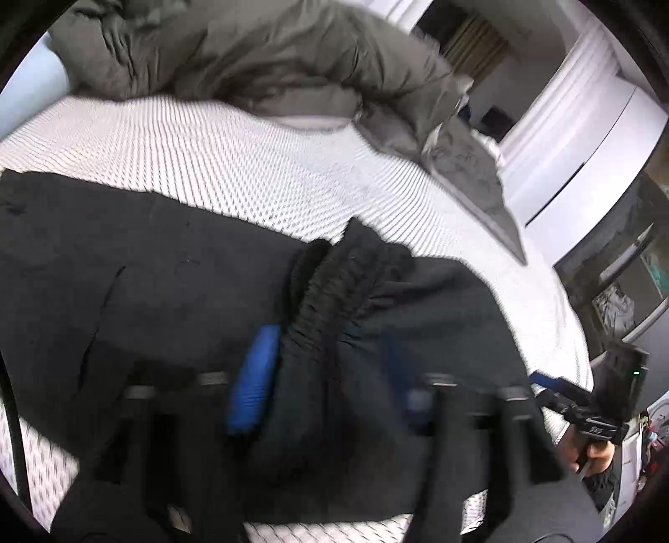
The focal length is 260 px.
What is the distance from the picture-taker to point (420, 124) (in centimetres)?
65.4

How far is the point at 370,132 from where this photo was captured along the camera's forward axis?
0.655 meters

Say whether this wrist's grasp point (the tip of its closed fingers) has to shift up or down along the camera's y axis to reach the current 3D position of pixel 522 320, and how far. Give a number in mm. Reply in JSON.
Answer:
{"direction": "down", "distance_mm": 89}

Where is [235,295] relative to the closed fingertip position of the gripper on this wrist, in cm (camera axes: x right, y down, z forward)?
(-7.6, -1.6, 6.6)

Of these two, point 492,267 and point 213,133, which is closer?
point 213,133

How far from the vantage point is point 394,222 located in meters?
0.462

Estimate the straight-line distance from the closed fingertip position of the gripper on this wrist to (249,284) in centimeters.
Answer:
10.6

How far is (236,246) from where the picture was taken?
22.4 cm

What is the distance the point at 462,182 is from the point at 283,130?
0.631 m

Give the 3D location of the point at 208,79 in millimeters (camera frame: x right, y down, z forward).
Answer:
(-236, -375, 353)

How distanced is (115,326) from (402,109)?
0.850 metres

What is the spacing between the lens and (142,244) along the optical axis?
0.168 meters

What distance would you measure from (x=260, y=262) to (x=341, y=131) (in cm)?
56.4

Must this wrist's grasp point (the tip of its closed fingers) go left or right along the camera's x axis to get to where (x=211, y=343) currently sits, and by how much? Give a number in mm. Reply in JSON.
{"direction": "left", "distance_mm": 84}

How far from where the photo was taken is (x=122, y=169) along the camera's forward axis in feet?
0.755

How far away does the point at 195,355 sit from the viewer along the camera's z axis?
6.03 inches

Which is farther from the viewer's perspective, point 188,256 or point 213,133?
point 213,133

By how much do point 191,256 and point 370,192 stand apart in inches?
15.16

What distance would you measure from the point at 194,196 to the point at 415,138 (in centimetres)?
66.4

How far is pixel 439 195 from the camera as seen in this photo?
691 mm

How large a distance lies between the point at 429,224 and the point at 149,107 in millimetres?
641

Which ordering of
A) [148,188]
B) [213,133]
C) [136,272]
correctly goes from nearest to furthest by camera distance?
[136,272]
[148,188]
[213,133]

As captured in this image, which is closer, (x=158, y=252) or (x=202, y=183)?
(x=158, y=252)

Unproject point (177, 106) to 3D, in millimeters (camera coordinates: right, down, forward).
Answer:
(-307, -333, 369)

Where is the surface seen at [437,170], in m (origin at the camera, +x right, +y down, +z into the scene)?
(0.330, -0.312, 0.698)

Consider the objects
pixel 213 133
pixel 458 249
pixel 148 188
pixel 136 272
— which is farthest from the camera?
pixel 458 249

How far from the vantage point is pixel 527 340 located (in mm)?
468
